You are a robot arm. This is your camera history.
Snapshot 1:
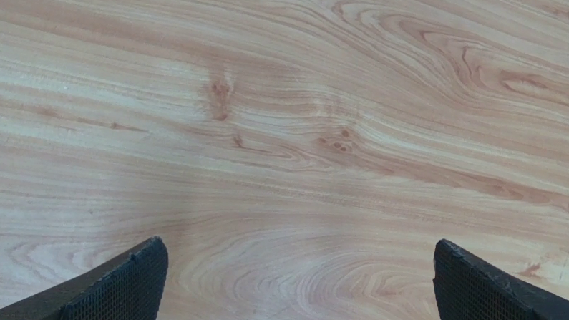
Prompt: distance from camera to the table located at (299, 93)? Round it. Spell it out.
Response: Thirty-three centimetres

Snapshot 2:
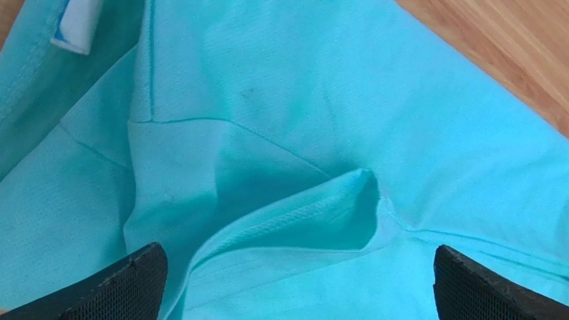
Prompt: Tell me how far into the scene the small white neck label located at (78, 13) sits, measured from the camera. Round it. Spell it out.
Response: Nineteen centimetres

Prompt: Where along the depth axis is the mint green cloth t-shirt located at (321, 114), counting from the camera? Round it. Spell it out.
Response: Twenty-six centimetres

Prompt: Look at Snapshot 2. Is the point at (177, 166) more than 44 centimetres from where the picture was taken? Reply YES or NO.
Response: NO

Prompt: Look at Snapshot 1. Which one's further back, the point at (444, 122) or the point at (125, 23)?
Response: The point at (444, 122)

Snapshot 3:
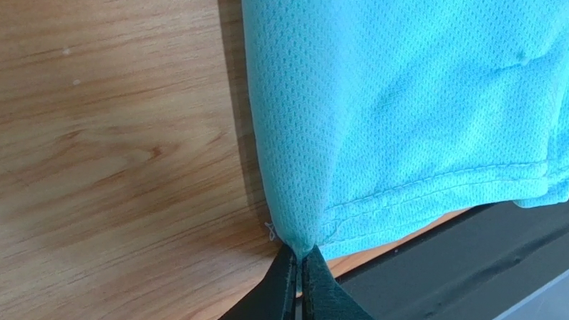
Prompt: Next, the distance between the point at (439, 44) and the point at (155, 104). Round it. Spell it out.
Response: Eight centimetres

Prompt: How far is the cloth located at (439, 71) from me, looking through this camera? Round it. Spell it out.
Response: Thirteen centimetres

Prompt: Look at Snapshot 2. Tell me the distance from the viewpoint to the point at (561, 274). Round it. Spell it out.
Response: Forty-five centimetres

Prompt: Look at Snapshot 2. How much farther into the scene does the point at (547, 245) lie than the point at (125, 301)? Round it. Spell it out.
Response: Thirty-two centimetres

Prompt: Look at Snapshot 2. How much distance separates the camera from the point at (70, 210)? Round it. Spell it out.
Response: Twenty-one centimetres

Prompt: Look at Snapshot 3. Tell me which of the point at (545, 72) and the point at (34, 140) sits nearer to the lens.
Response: The point at (34, 140)

